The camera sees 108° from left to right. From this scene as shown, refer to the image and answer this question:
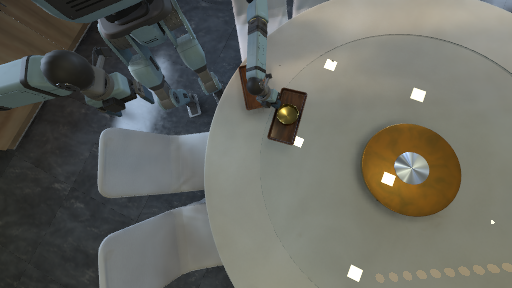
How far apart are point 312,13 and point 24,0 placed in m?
2.466

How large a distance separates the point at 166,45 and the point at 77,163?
155.1 centimetres

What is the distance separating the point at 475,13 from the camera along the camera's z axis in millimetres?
1027

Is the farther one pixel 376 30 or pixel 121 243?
pixel 376 30

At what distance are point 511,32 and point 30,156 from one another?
3957mm

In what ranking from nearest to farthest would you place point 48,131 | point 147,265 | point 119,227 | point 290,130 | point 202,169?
point 290,130
point 147,265
point 202,169
point 119,227
point 48,131

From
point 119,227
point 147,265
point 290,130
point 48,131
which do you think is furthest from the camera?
point 48,131

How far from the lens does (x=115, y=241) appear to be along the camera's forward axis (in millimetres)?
892

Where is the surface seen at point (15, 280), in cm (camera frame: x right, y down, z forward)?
(-230.2, 130.6, 177.9)

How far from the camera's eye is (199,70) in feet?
3.969

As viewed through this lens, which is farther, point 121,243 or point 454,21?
point 454,21

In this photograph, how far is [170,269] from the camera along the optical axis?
1.126 metres

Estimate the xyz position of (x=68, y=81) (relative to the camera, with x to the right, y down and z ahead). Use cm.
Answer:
(-35.7, -11.9, 35.4)

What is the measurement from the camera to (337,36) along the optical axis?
3.529ft

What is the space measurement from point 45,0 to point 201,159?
0.973 m

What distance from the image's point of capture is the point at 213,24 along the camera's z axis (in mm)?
2041

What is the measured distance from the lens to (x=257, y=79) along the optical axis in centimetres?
75.7

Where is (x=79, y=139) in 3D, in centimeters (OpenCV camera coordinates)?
(-186.0, -4.7, 195.9)

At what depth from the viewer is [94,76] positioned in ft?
1.339

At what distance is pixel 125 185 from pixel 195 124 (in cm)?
98.4

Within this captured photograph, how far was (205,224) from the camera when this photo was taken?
125.1 centimetres

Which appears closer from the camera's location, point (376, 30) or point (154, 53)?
point (376, 30)

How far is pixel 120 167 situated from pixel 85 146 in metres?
1.435
